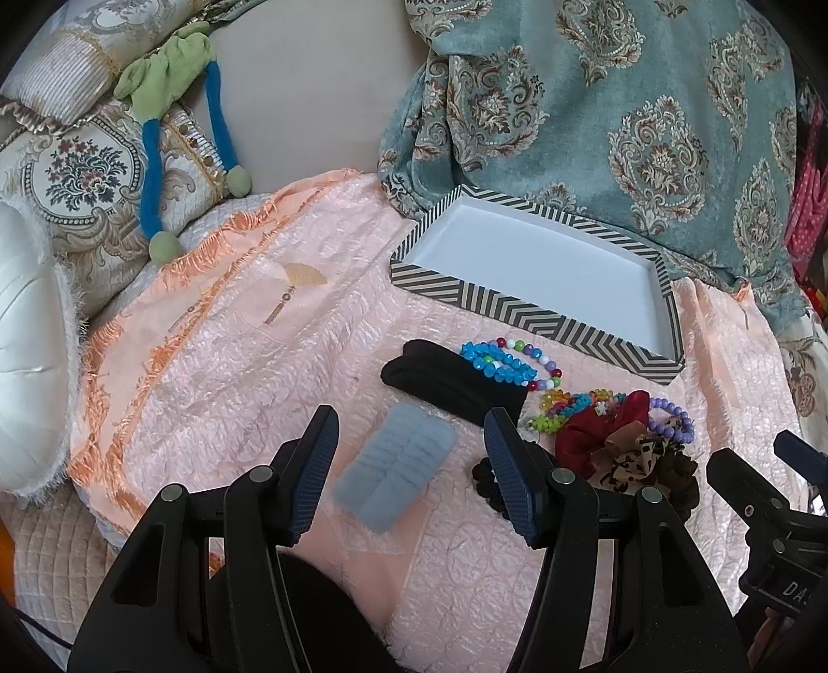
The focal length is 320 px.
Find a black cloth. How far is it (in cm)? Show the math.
Location: (429, 372)
Endpoints: (397, 357), (519, 413)
Apparent size = sqrt((519 - 397)^2 + (413 - 357)^2) = 134 px
Actual size: about 10.1 cm
Depth = focal length * actual size / apparent size = 320 * 10.1 / 134 = 24.1 cm
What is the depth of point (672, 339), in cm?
26.8
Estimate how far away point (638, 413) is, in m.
0.201
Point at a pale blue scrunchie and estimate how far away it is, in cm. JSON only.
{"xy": [409, 447], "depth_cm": 18.5}
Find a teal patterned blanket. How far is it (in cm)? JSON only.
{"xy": [625, 150], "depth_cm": 35.3}
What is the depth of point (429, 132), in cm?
40.7
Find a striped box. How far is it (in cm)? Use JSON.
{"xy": [409, 276], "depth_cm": 32.4}
